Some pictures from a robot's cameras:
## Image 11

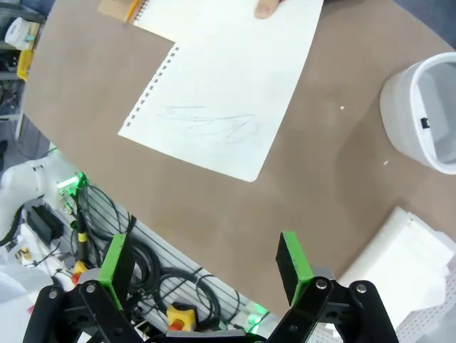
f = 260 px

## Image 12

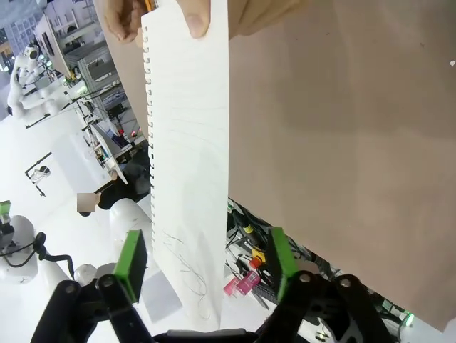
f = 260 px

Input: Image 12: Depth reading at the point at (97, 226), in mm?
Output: 2332
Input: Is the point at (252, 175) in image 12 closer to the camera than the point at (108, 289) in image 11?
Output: no
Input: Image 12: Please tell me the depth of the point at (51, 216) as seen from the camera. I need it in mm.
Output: 2141
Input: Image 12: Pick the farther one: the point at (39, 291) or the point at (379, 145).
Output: point at (39, 291)
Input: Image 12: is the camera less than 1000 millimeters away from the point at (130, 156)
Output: no
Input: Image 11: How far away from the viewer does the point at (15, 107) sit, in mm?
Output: 1883
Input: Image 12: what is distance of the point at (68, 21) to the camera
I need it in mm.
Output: 3065
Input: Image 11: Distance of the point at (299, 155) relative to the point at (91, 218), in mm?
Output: 686
